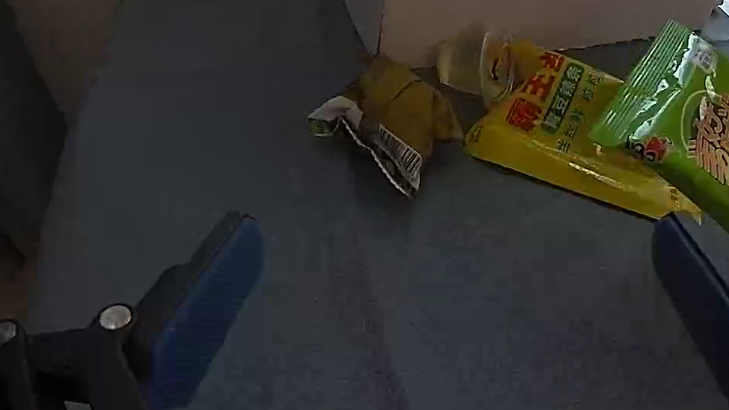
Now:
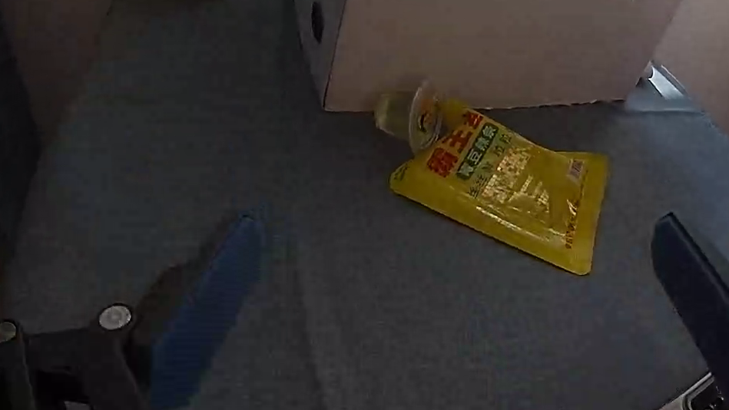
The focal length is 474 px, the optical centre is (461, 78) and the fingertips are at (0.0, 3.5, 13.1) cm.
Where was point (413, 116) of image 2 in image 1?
[483, 64]
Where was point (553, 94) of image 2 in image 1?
[628, 28]
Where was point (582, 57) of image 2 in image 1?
out of view
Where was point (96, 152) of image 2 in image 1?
[120, 135]
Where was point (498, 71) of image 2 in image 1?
[571, 5]
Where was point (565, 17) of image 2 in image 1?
out of view
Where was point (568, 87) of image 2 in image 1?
[644, 19]
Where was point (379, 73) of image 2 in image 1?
[436, 20]
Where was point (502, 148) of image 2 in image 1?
[591, 91]
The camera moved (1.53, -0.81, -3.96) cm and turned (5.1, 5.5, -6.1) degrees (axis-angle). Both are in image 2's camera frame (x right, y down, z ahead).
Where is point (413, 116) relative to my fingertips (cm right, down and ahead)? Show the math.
In image 1: (483, 64)
Lens distortion: small
Without the rotation = (483, 64) rotated by (-5.1, -5.5, 6.1) degrees = (437, 106)
Shift in x = 437 - 413 = 24 px
Pixels from centre = 437 - 461 = -24 px
Depth = (focal length * move right - pixels from centre * move ahead) / shift = (474 * 1.53 - (-24) * (-3.96)) / 24 = (725.22 - 95.04) / 24 = 630.18 / 24 = 26.3 cm
Right of the camera = (x - centre x) * depth / focal length = (413 - 461) * 26.3 / 474 = -2.7 cm
Down from the camera = (y - centre y) * depth / focal length = (116 - 78) * 26.3 / 474 = 2.1 cm
From the fingertips = (right, down, depth) - fingertips = (-2.7, 2.1, 26.3) - (0.0, 3.5, 13.1) = (-2.7, -1.4, 13.2) cm
If I closed now, would that point be between the fingertips? no
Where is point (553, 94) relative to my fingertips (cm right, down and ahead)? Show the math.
In image 1: (628, 28)
Lens distortion: too large to triangulate
Estimated depth ~ 36.9 cm
Right of the camera = (x - centre x) * depth / focal length = (553 - 461) * 36.9 / 474 = 7.2 cm
Down from the camera = (y - centre y) * depth / focal length = (94 - 78) * 36.9 / 474 = 1.2 cm
From the fingertips = (right, down, depth) - fingertips = (7.2, 1.2, 36.9) - (0.0, 3.5, 13.1) = (7.2, -2.3, 23.8) cm
If I closed now, would that point be between the fingertips? no
